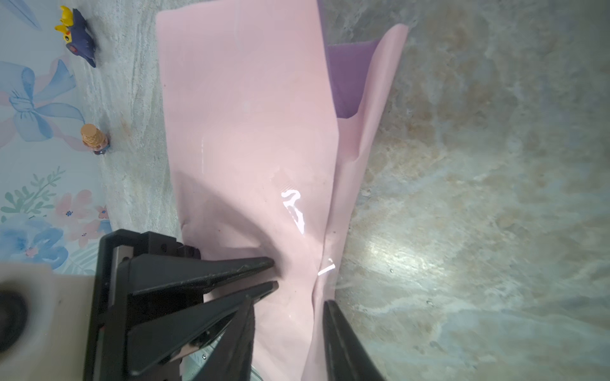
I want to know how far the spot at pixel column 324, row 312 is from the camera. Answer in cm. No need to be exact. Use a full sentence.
The picture puts the spot at pixel column 324, row 312 at a depth of 8 centimetres.

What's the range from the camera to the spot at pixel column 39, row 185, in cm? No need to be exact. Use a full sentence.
The z-distance from the camera to the spot at pixel column 39, row 185 is 48 centimetres.

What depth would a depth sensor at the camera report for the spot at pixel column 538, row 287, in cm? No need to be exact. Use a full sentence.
Measured from the camera, the spot at pixel column 538, row 287 is 13 centimetres away.

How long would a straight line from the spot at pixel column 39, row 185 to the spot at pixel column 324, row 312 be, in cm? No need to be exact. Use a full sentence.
Measured in 3D, the distance from the spot at pixel column 39, row 185 to the spot at pixel column 324, row 312 is 71 centimetres.

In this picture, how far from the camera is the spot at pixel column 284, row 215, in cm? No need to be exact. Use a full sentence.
From the lens, the spot at pixel column 284, row 215 is about 13 centimetres away.

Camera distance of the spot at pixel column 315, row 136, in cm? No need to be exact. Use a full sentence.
Judging by eye, the spot at pixel column 315, row 136 is 10 centimetres from the camera.

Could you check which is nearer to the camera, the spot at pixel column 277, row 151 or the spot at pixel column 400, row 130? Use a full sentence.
Between the spot at pixel column 277, row 151 and the spot at pixel column 400, row 130, the one closer to the camera is the spot at pixel column 277, row 151.

